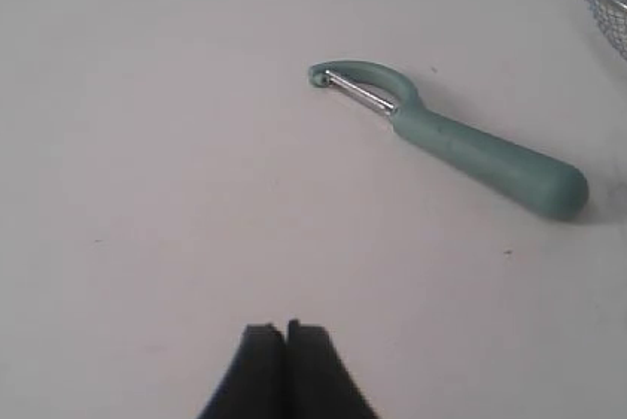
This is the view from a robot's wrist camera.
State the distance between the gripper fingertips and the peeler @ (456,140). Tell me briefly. Approximately 231 mm.
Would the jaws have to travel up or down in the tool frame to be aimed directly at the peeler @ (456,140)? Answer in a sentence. Move the gripper down.
